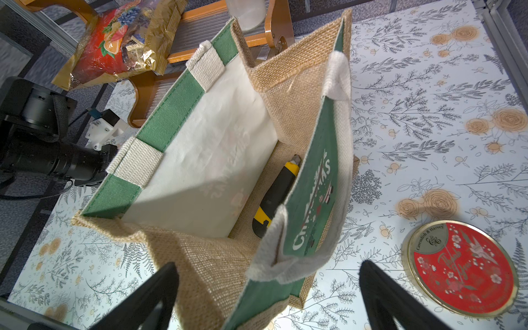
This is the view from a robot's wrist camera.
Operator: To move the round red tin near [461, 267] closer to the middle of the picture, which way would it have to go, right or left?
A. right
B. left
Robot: B
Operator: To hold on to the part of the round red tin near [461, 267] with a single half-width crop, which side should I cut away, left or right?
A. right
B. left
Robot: B
